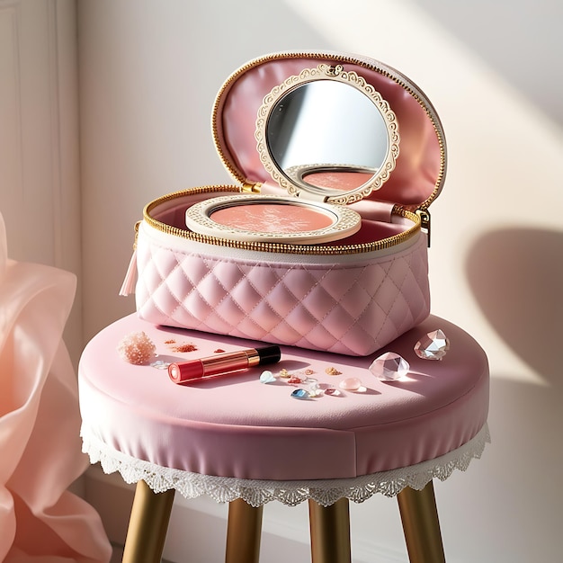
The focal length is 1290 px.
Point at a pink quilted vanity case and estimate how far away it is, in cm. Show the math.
Position in the image: (302, 211)
Edge pixels: (194, 327), (415, 87)
Span in the image = √((415 − 194)² + (327 − 87)²) = 326 px
Actual span ≈ 23.8 cm
Distance from the camera = focal length × actual span ÷ span in the image = 1290 × 23.8 ÷ 326 = 94.2 cm
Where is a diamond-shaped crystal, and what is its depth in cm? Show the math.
Position in the image: (389, 367)
Edge pixels: (370, 367), (409, 367)
Span in the image = 409 − 370 = 39 px
Actual span ≈ 2.6 cm
Distance from the camera = focal length × actual span ÷ span in the image = 1290 × 2.6 ÷ 39 = 86.0 cm
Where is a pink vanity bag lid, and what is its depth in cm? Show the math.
Position in the image: (382, 77)
Edge pixels: (217, 97), (445, 149)
Span in the image = √((445 − 217)² + (149 − 97)²) = 234 px
Actual span ≈ 17.6 cm
Distance from the camera = focal length × actual span ÷ span in the image = 1290 × 17.6 ÷ 234 = 97.0 cm
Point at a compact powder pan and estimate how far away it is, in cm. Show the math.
Position in the image: (272, 219)
Edge pixels: (185, 216), (360, 223)
Span in the image = √((360 − 185)² + (223 − 216)²) = 175 px
Actual span ≈ 12.7 cm
Distance from the camera = focal length × actual span ÷ span in the image = 1290 × 12.7 ÷ 175 = 93.6 cm
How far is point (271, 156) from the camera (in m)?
1.004
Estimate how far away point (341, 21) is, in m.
1.070
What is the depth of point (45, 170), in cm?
120.2
